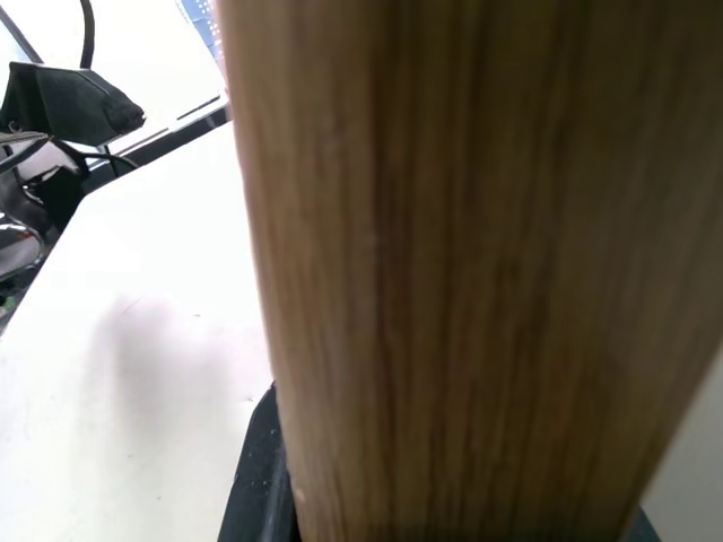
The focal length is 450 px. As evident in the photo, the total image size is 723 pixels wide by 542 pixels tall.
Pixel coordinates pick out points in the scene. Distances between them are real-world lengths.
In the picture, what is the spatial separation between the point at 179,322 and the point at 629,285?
0.215 meters

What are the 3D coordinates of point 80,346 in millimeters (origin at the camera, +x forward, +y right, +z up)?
(244, -153, -41)

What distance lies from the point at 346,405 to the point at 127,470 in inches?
5.38

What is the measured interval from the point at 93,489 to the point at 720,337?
19.2 cm

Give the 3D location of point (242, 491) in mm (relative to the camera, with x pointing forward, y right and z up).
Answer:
(72, -19, -36)

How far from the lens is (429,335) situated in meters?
0.060

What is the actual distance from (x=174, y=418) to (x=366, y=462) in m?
0.128

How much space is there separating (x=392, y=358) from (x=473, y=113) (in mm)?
34

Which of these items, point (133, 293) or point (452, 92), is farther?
point (133, 293)

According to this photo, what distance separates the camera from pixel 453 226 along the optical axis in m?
0.053

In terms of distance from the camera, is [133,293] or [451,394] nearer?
[451,394]

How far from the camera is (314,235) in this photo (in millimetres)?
57

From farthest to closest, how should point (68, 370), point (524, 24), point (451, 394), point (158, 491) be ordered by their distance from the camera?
point (68, 370)
point (158, 491)
point (451, 394)
point (524, 24)

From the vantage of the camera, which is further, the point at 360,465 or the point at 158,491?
the point at 158,491

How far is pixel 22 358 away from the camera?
0.255 m

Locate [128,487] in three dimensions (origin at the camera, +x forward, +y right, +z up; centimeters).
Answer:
(15.7, -8.1, -7.7)

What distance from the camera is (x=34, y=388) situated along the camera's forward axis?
228mm

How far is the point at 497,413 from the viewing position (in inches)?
2.61

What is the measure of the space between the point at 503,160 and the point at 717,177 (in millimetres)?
24

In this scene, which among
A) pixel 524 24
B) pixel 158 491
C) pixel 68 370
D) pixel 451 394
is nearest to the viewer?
pixel 524 24

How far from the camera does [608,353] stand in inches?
2.38

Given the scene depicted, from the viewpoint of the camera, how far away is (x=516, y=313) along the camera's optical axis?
58mm

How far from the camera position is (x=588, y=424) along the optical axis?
0.067 metres
